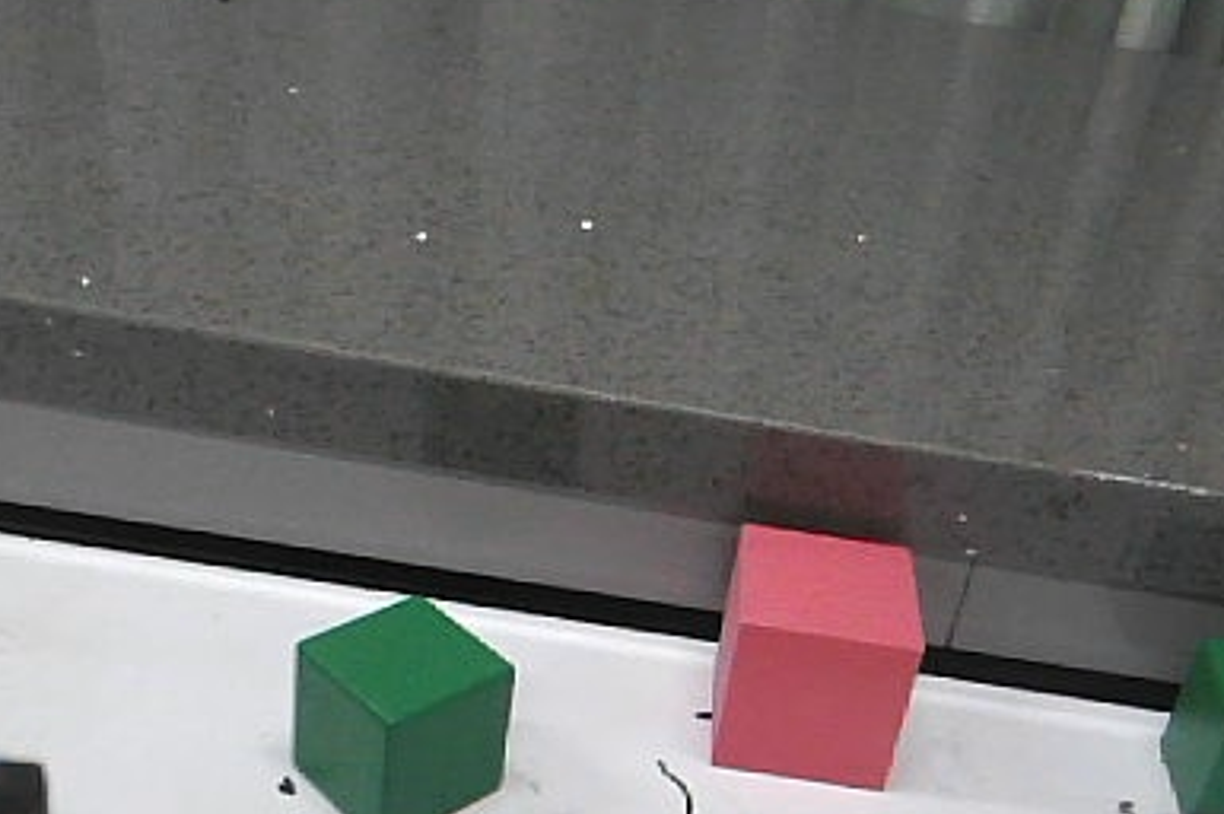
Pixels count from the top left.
The pink cube at 821,637 width? Tell me briefly. Answer: Approximately 2.4 inches.
Not the length, the width: how wide is the green cube at 398,739? Tell me briefly. Answer: My estimate is 3.0 inches.
From this vantage point, how far off is the pink cube at 821,637? Tell me briefly. Answer: Somewhere near 19.2 inches.
